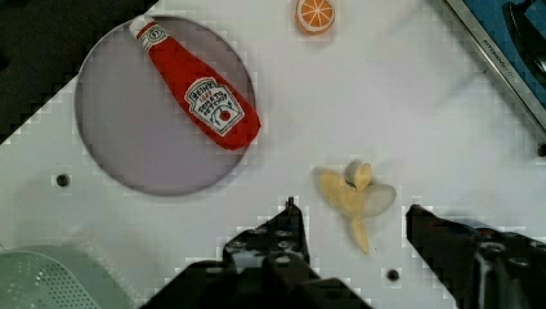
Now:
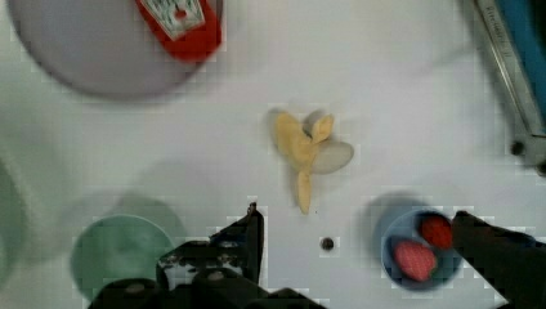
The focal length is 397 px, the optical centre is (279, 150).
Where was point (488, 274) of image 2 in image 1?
on the gripper
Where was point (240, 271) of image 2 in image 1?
on the gripper
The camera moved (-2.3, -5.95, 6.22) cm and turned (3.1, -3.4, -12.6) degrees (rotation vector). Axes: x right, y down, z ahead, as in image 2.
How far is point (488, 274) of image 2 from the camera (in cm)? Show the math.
In image 1: it moves with the camera, so can't triangulate
Depth by eye ≈ 14.5 cm
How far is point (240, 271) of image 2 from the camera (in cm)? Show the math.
In image 1: it moves with the camera, so can't triangulate
Depth by eye ≈ 10.9 cm
